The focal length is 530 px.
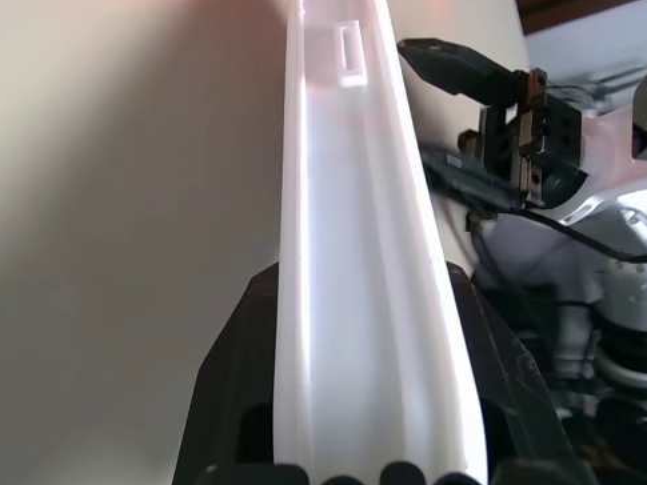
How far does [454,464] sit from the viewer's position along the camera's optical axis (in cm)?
6.7

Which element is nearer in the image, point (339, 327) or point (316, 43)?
point (339, 327)

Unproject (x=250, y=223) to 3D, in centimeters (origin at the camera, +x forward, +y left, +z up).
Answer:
(18.0, 2.5, 0.7)

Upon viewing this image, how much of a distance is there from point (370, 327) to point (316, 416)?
0.02m

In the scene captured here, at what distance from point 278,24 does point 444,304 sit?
0.16m

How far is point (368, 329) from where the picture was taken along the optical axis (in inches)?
3.18

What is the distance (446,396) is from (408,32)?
33.5cm

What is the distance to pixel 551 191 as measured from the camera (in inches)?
12.14

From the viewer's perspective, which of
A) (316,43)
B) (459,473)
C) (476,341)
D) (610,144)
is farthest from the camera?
(610,144)

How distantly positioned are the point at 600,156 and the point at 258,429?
0.29 metres

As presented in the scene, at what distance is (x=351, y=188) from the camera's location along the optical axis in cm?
9.9

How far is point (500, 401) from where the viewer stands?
7.5 centimetres

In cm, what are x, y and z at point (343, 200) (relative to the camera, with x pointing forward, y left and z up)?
(9.7, -0.4, 0.8)

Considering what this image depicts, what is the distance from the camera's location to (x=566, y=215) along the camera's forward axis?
0.32 meters

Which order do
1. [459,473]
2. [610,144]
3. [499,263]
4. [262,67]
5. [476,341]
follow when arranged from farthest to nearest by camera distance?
1. [499,263]
2. [610,144]
3. [262,67]
4. [476,341]
5. [459,473]

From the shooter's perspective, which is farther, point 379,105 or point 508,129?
point 508,129

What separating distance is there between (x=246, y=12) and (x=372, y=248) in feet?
0.44

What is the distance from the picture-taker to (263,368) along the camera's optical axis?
0.08m

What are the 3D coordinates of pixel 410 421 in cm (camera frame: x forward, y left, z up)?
(7.2, -1.2, -2.5)

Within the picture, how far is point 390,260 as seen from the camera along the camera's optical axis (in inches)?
3.45

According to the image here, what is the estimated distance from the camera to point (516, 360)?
0.270 feet

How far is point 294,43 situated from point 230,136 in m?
0.06

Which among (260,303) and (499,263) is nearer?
(260,303)
